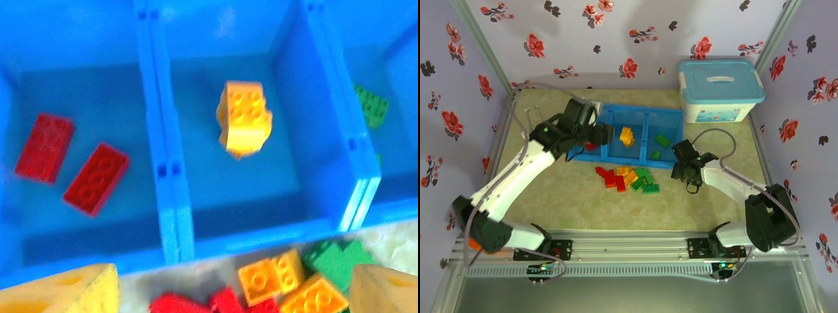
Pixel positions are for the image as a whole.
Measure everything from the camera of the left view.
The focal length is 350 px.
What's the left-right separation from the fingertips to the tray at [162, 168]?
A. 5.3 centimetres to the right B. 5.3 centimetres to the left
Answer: B. 5.3 centimetres to the left
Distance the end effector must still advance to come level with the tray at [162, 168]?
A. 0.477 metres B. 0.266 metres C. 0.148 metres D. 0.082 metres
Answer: C. 0.148 metres
